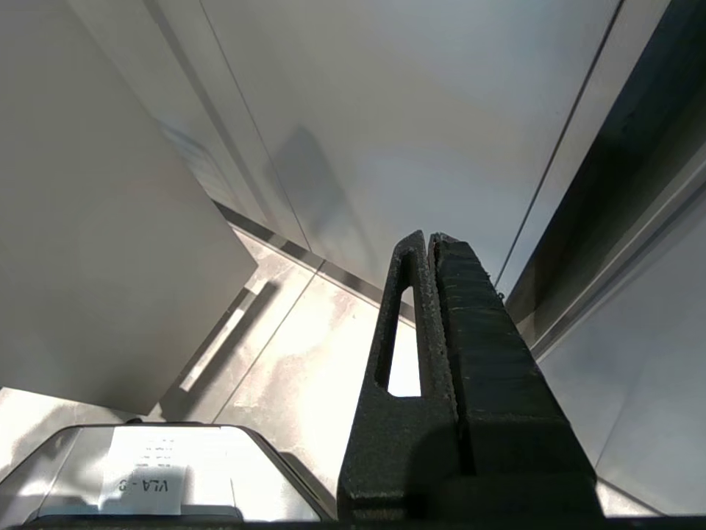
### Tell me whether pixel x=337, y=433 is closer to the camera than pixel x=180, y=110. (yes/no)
no

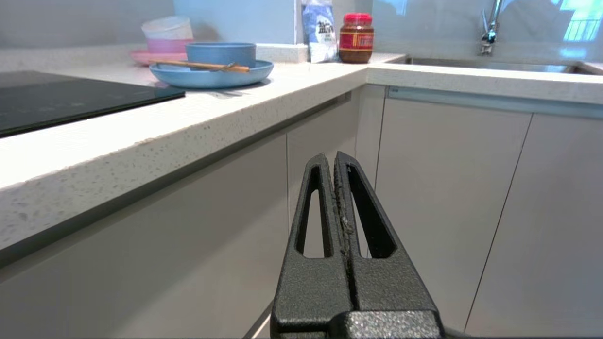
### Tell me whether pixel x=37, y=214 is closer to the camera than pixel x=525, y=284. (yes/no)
yes

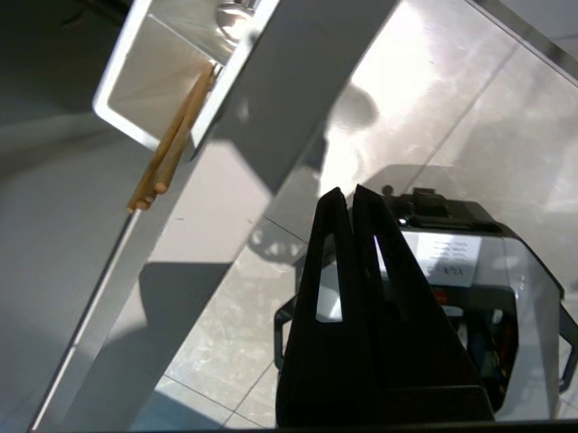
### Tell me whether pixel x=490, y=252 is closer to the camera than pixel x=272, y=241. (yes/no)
yes

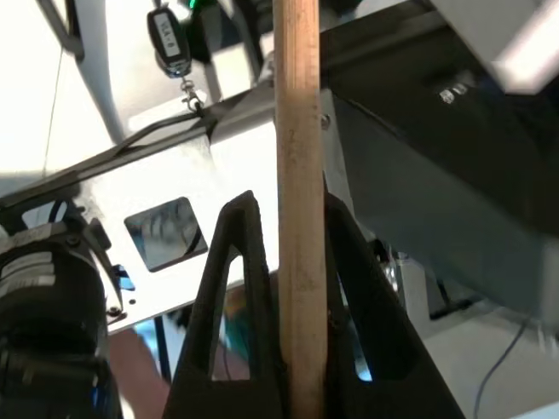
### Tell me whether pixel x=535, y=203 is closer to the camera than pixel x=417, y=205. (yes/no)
yes

